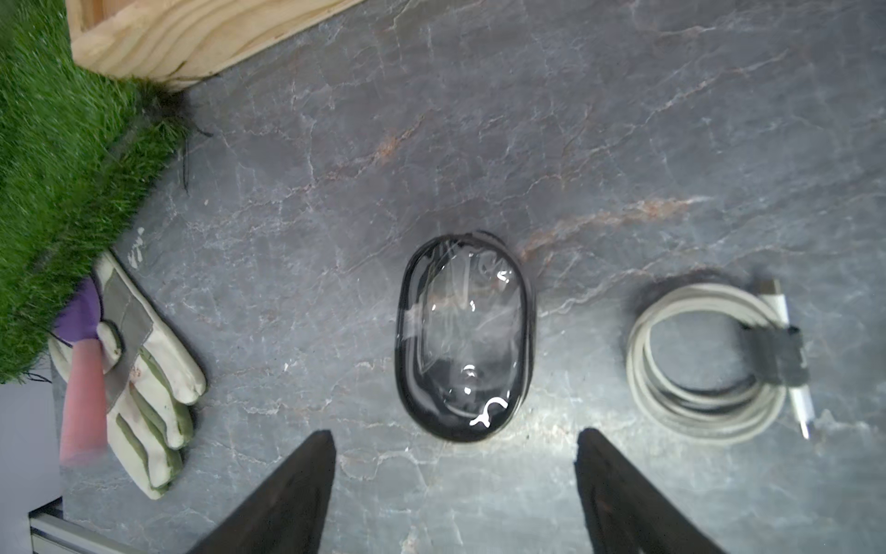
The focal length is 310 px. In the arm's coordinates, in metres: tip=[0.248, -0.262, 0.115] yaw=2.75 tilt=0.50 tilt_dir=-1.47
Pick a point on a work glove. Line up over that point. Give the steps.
Work glove: pixel (155, 379)
Going straight down, the gripper lands at: (488, 352)
Error right in the picture ≈ -0.295 m
Error up in the picture ≈ -0.041 m
Picture right, in the arm's axes = (cos(yaw), sin(yaw)) = (cos(2.75), sin(2.75)) = (-0.924, 0.382)
Picture up, in the arm's axes = (-sin(yaw), cos(yaw)) = (-0.382, -0.924)
Move = error right · picture right + error up · picture up = -0.295 · (-0.924, 0.382) + (-0.041) · (-0.382, -0.924) = (0.288, -0.075) m
Target = tip + move = (0.248, -0.262) + (0.288, -0.075) = (0.536, -0.337) m
Length of the move = √(0.288² + (-0.075)²) = 0.298 m
Lined up already (within 0.02 m)? 0.298 ≥ 0.02, so no
